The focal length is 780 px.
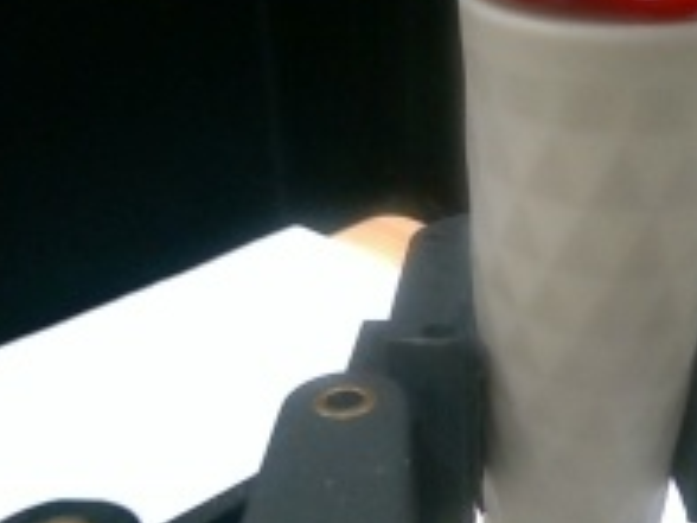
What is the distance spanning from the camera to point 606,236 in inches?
2.51

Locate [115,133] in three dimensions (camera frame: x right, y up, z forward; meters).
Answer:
(-0.307, 0.175, 1.130)

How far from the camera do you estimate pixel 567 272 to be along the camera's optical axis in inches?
2.63

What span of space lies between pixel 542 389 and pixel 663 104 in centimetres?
3.1

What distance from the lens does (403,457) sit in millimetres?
65

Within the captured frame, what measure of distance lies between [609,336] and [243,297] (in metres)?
0.467

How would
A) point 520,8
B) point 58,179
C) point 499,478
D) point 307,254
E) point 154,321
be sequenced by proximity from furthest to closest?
point 58,179, point 307,254, point 154,321, point 499,478, point 520,8

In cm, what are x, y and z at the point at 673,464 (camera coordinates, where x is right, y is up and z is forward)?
(3.7, -2.3, 8.3)

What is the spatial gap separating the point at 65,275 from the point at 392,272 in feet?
2.328

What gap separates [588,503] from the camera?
8.1 centimetres

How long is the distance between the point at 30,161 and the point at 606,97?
1.085 metres

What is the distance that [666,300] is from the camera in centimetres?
6.8

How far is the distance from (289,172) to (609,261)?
133.5 centimetres

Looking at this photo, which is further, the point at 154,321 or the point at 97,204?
the point at 97,204

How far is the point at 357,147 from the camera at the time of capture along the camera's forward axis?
1.494 meters

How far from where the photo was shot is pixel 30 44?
1018 mm

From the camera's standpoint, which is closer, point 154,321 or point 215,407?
point 215,407

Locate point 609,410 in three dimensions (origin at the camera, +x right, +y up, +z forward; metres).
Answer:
(0.026, -0.015, 0.074)

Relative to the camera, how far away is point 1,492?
38.6cm

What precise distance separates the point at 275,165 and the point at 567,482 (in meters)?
1.300

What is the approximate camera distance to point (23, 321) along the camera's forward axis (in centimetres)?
110.6

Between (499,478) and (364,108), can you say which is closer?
(499,478)

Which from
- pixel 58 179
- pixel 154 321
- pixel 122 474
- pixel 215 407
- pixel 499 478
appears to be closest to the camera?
pixel 499 478
